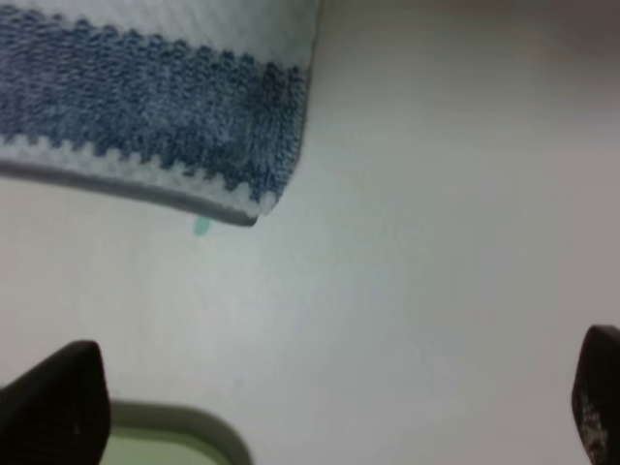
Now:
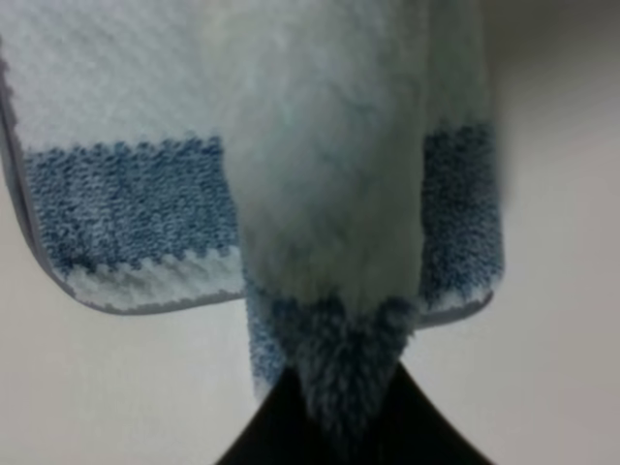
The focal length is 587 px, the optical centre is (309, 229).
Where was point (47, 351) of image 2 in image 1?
out of view
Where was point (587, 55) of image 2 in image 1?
[492, 32]
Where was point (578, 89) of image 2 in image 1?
[482, 63]
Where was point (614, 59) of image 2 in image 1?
[516, 39]
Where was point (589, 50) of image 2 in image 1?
[495, 28]
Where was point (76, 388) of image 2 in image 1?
out of view
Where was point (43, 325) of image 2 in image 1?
out of view
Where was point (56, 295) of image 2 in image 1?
out of view
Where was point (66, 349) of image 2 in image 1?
out of view
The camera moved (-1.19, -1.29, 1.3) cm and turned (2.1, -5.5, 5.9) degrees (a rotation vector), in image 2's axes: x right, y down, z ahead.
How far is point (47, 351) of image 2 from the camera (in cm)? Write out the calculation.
Same point in image 1: out of view, so can't triangulate
Depth by eye: about 24.0 cm
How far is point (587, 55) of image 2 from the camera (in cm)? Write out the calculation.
Same point in image 1: (492, 32)
Lens distortion: small
With the camera's turn undone = (492, 32) rotated by (-2.1, 5.5, -5.9) degrees = (532, 28)
Shift in x = 532 - 587 = -55 px
Pixels from centre = 532 - 309 = 223 px
Depth = (focal length * move right - pixels from centre * move ahead) / shift = (587 * (-1.19) - 223 * 1.3) / (-55) = (-698.53 - 289.9) / (-55) = -988.43 / (-55) = 18.0 cm
